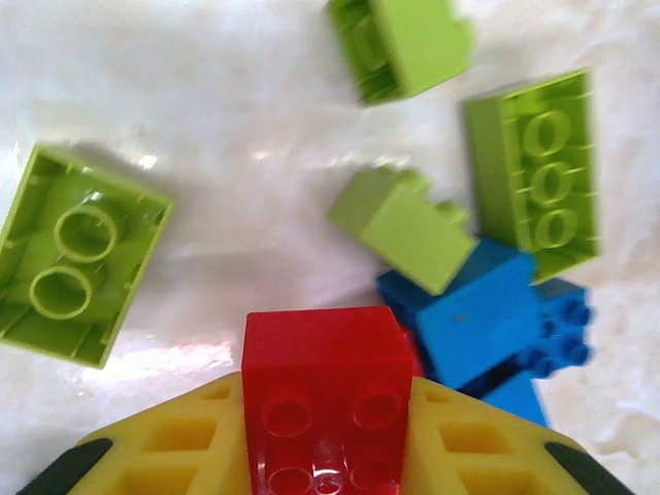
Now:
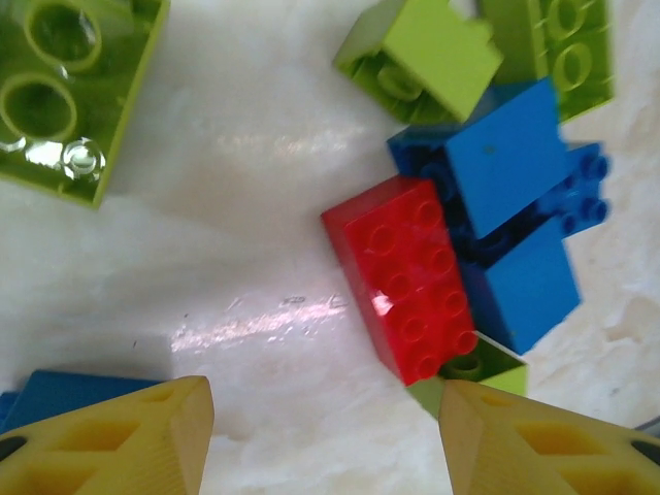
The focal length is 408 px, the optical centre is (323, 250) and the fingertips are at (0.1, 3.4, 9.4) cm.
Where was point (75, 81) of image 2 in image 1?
[92, 269]
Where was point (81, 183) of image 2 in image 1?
[91, 346]
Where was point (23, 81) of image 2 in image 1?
[50, 273]
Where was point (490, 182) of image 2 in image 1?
[460, 345]
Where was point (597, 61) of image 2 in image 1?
[584, 221]
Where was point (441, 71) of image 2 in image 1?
[415, 256]
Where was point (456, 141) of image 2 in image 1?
[427, 313]
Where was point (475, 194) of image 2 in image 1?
[445, 356]
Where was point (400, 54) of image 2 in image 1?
[377, 245]
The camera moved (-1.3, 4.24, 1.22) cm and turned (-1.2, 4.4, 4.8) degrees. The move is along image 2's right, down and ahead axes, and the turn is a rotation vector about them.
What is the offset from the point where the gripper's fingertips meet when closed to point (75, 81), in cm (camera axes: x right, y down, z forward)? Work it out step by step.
Same point in image 1: (92, 269)
Lens distortion: small
With the camera's turn undone = (92, 269) rotated by (1.2, -4.4, -4.8) degrees = (51, 283)
Parallax in y = 283 − 81 = 202 px
Pixels from centre = 283 − 250 = 33 px
Depth = (focal length × move down − pixels from centre × move ahead) / parallax = (408 × 4.24 − 33 × 1.22) / 202 = (1729.92 − 40.26) / 202 = 1689.66 / 202 = 8.4 cm
Right of the camera = (x − centre x) × depth / focal length = (75 − 323) × 8.4 / 408 = -5.1 cm
Down from the camera = (y − centre y) × depth / focal length = (81 − 250) × 8.4 / 408 = -3.5 cm
Offset = (right, down, depth) − fingertips = (-5.1, -3.5, 8.4) − (0.1, 3.4, 9.4) = (-5.2, -6.9, -1.0) cm
Is that point where the fingertips would close? no
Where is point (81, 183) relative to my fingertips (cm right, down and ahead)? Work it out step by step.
Same point in image 1: (91, 346)
Lens distortion: small
With the camera's turn undone = (91, 346) rotated by (1.2, -4.4, -4.8) degrees = (58, 363)
Parallax in y = 363 − 183 = 180 px
Pixels from centre = 363 − 250 = 113 px
Depth = (focal length × move down − pixels from centre × move ahead) / parallax = (408 × 4.24 − 113 × 1.22) / 180 = (1729.92 − 137.86) / 180 = 1592.06 / 180 = 8.8 cm
Right of the camera = (x − centre x) × depth / focal length = (81 − 323) × 8.8 / 408 = -5.2 cm
Down from the camera = (y − centre y) × depth / focal length = (183 − 250) × 8.8 / 408 = -1.4 cm
Offset = (right, down, depth) − fingertips = (-5.2, -1.4, 8.8) − (0.1, 3.4, 9.4) = (-5.3, -4.8, -0.6) cm
Is that point where the fingertips would close? no
